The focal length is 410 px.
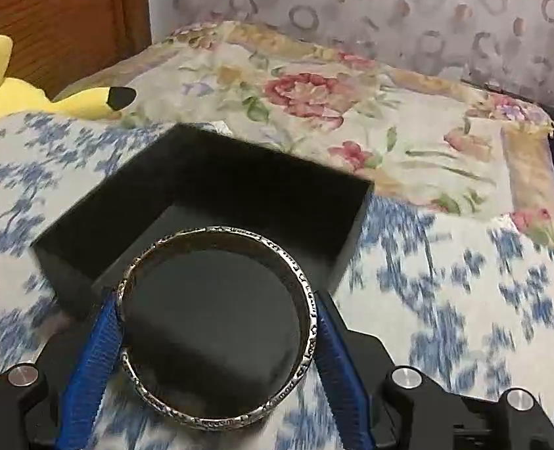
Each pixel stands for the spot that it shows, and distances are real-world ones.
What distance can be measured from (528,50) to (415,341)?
2002 mm

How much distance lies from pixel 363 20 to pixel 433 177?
1.339m

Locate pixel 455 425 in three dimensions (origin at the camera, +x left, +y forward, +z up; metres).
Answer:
(-0.039, 0.073, -0.043)

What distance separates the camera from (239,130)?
0.872 m

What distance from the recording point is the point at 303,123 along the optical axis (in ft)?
3.026

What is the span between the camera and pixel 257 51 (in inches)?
48.36

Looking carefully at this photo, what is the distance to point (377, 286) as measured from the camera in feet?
0.773

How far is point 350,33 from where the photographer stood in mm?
1854

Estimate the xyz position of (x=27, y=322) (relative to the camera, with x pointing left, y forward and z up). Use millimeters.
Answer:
(140, 195, -59)

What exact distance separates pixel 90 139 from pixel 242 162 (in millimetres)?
174

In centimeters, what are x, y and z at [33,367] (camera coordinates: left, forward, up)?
(5.2, 7.3, -3.3)

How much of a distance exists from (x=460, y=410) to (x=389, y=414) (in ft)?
0.056

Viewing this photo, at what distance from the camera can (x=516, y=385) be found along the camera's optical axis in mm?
187

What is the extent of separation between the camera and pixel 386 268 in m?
0.245

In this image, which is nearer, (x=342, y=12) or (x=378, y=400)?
(x=378, y=400)

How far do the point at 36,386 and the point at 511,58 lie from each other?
2153mm

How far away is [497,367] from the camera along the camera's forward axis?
0.642 feet

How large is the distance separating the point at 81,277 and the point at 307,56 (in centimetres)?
126.1

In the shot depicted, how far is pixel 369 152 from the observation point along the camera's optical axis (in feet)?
2.825

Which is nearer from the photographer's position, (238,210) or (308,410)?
(308,410)

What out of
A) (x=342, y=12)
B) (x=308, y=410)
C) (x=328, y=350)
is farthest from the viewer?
(x=342, y=12)

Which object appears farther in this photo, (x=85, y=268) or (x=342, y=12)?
(x=342, y=12)

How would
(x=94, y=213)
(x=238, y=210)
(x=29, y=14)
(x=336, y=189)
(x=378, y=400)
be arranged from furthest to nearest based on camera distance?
(x=29, y=14) → (x=238, y=210) → (x=336, y=189) → (x=94, y=213) → (x=378, y=400)
